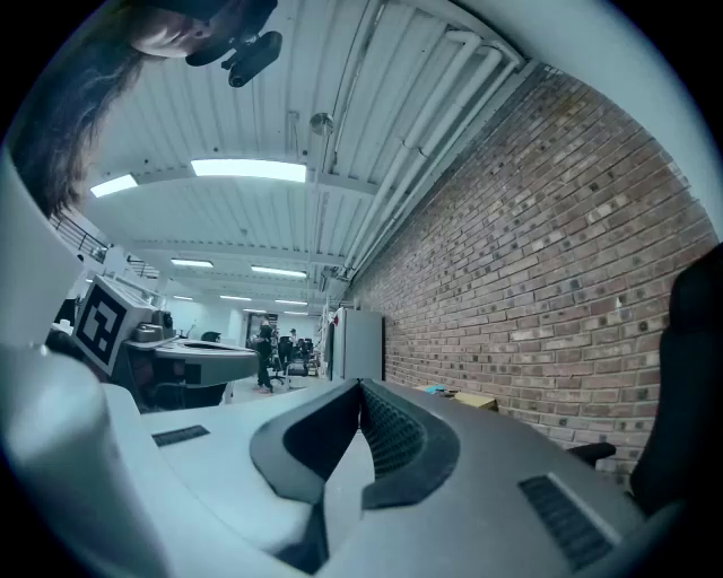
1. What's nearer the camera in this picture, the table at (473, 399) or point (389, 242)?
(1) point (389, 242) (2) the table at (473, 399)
2
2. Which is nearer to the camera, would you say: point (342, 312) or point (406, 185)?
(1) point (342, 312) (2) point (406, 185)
2
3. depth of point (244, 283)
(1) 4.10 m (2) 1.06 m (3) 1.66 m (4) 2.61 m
1
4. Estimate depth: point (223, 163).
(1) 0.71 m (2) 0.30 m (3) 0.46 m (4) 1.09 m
4
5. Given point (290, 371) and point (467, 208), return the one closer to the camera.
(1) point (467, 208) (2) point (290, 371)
1
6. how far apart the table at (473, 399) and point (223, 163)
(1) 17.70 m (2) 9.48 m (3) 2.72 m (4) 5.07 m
3
